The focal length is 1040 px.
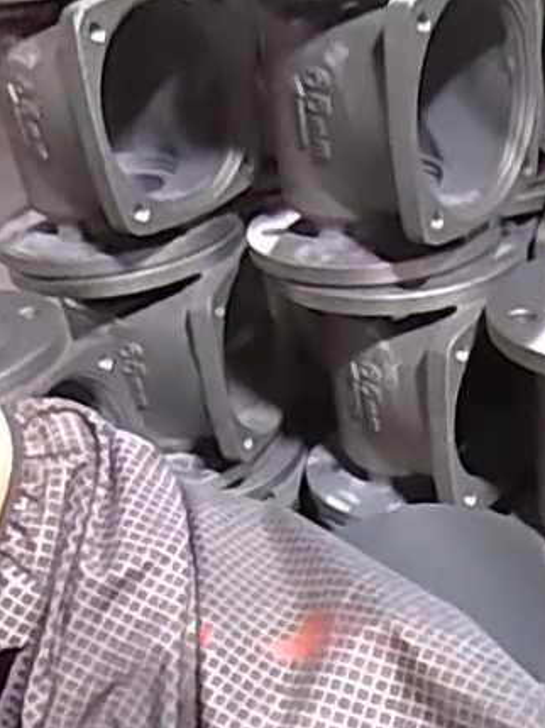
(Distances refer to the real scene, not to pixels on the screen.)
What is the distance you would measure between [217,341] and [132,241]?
0.301ft

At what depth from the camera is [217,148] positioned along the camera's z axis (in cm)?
80.4

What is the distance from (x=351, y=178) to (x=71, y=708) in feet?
1.483

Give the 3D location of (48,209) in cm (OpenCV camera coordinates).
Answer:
(-15.8, -10.9, 79.7)

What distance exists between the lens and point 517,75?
688 millimetres

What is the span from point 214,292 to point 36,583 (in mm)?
497

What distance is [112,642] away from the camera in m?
0.285

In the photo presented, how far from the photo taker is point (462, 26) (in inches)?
25.99

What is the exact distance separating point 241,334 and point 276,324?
4.1 centimetres

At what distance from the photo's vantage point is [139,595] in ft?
0.950

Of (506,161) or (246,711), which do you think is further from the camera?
(506,161)

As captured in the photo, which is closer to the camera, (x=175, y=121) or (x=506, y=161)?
(x=506, y=161)

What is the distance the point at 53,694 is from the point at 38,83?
0.515 meters

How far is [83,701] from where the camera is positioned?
0.289 m

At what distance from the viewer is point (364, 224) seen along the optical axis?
702 millimetres

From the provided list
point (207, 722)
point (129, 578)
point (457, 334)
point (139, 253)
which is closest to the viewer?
point (207, 722)

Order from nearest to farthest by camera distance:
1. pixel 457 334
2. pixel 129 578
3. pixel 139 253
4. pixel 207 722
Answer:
pixel 207 722, pixel 129 578, pixel 457 334, pixel 139 253

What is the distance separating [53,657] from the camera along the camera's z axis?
0.964 ft

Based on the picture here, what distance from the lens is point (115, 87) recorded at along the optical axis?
2.810 ft

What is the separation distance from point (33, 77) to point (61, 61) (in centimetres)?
3.4

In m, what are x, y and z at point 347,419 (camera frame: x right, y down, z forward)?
(0.057, 0.042, 0.778)

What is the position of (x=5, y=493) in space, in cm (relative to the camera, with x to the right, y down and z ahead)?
(-7.3, 3.7, 30.2)

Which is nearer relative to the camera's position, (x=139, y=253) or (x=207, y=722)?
(x=207, y=722)
